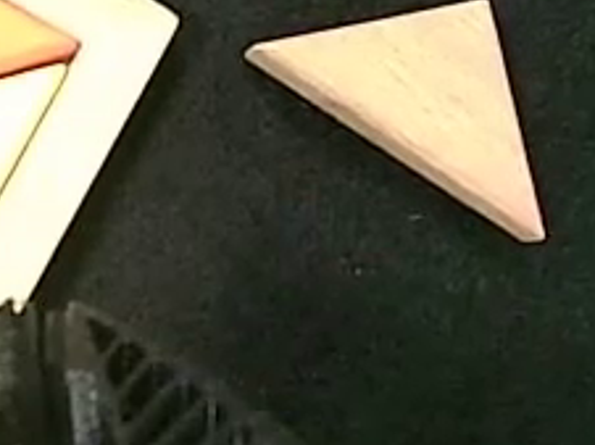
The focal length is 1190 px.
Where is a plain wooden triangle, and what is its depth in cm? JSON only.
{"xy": [417, 96], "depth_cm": 16.8}
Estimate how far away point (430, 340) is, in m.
0.173
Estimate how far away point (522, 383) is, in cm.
17.4
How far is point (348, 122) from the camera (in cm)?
17.1
